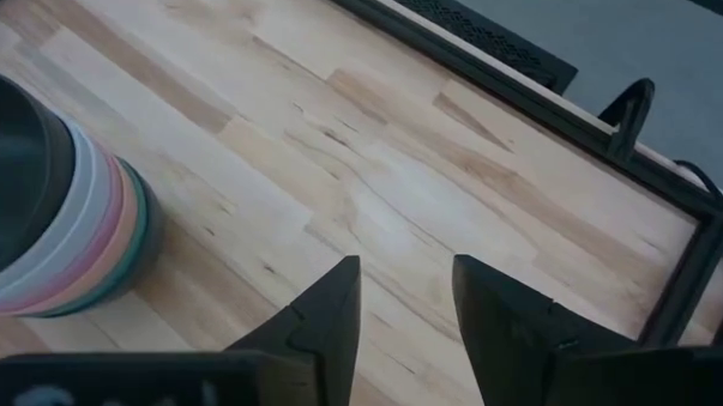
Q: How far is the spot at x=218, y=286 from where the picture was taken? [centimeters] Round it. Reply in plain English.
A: Around 40 centimetres.
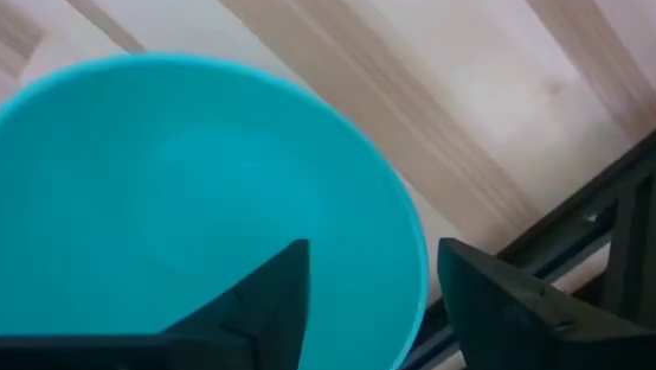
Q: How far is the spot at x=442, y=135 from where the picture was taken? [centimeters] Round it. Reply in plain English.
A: Around 18 centimetres.
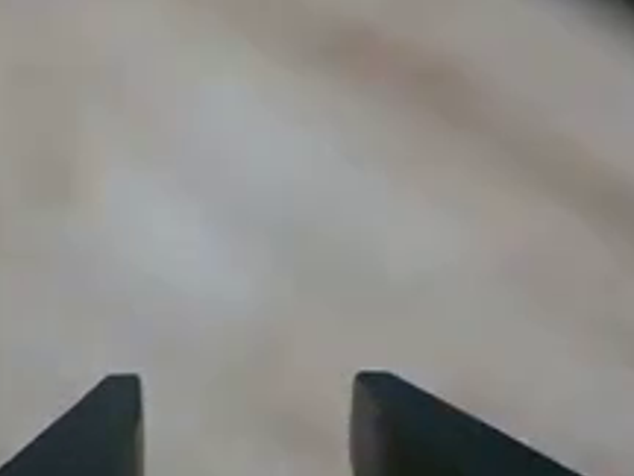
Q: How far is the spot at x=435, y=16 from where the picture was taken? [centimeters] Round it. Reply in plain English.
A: Around 45 centimetres.
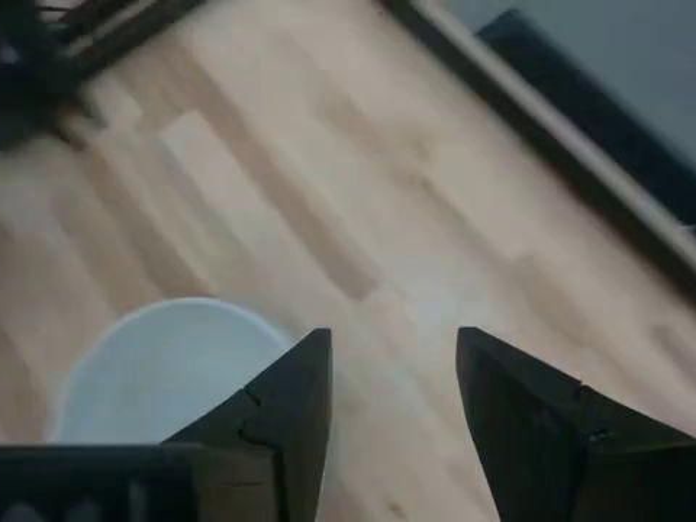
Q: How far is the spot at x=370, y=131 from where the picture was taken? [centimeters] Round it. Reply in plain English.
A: Around 46 centimetres.
